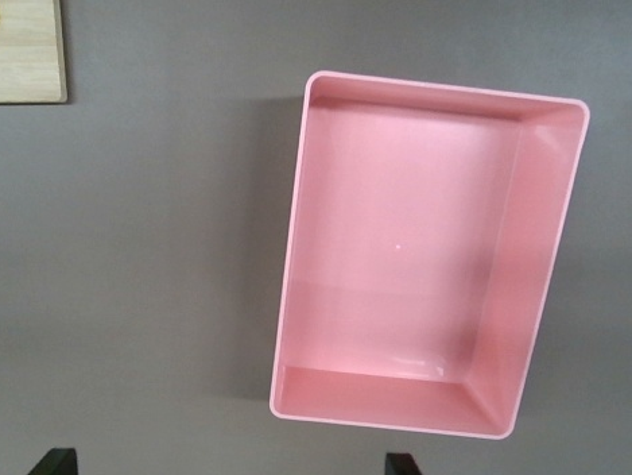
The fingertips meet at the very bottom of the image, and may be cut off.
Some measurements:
Where does the bin at [538, 270] sit, left or right, with respect to the gripper? Return JSON.
Answer:
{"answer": "right"}
How far forward, along the gripper's axis, is the bin at [538, 270] from the tips of the jaws? (in centimetres) A rough figure will do. Return JSON.
Answer:
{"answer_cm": 32}
